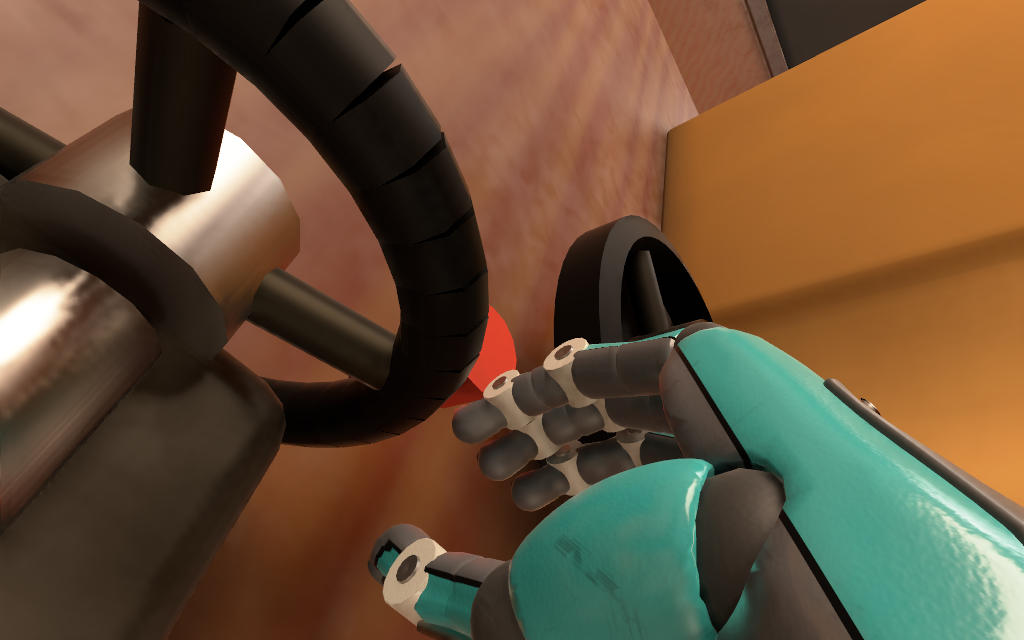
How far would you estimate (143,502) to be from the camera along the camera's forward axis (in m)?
0.087

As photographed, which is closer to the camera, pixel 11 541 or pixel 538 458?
pixel 11 541

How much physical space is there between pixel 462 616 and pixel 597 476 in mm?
56

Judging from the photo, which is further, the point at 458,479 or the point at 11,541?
the point at 458,479

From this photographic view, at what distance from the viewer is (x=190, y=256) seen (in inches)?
3.29

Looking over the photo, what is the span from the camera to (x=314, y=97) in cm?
6.4

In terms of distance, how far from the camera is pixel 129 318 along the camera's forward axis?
81 mm

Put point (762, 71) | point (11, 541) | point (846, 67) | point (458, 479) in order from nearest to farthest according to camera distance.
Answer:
point (11, 541) < point (458, 479) < point (846, 67) < point (762, 71)

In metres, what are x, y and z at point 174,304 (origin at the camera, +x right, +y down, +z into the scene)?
(-0.057, -0.003, 0.091)

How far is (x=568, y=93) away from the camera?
47.2cm

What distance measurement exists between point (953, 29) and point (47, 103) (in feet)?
2.304

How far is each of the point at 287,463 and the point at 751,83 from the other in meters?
2.471

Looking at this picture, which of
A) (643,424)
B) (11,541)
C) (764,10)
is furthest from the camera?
(764,10)

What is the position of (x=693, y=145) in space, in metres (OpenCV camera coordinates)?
(0.224, -0.215, 0.670)

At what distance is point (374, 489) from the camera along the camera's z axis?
0.197m

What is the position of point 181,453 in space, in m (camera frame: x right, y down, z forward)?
(-0.057, 0.023, 0.093)

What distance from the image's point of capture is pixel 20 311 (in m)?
0.072

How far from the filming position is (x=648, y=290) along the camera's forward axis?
0.272 m

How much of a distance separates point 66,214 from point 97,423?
0.032 m

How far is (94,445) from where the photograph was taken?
0.274 ft

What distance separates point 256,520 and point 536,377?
10.4cm

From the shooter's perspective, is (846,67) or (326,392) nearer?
(326,392)

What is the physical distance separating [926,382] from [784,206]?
18.3 centimetres
